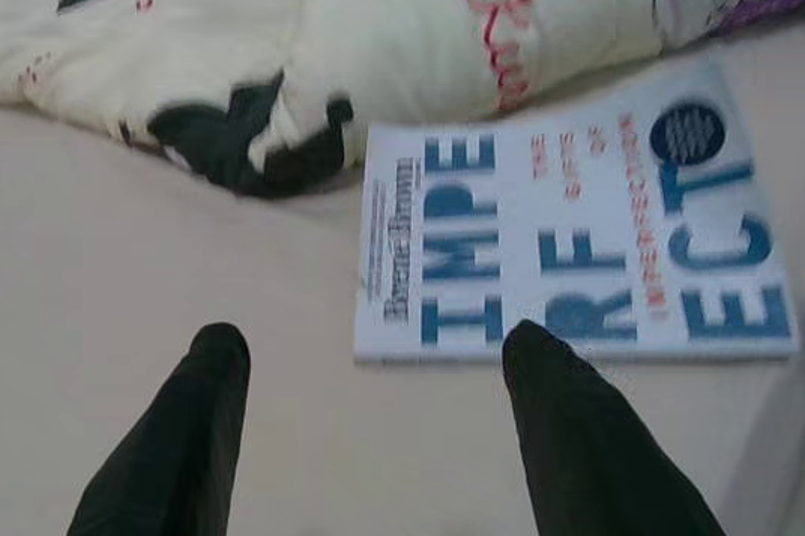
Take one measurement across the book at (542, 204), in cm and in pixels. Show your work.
Physical size ≈ 19.5 cm
Opposite edges: (363, 206), (767, 203)
Size in pixels = √((767 - 363)² + (206 - 203)²) = 404 px
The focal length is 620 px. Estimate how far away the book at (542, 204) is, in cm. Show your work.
Distance = focal length × physical size / size in pixels = 620 × 19.5 / 404 = 29.9 cm
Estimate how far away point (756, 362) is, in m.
0.270
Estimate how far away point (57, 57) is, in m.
0.558
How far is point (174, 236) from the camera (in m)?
0.417
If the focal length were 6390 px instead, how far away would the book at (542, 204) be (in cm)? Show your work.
Distance = focal length × physical size / size in pixels = 6390 × 19.5 / 404 = 308.4 cm
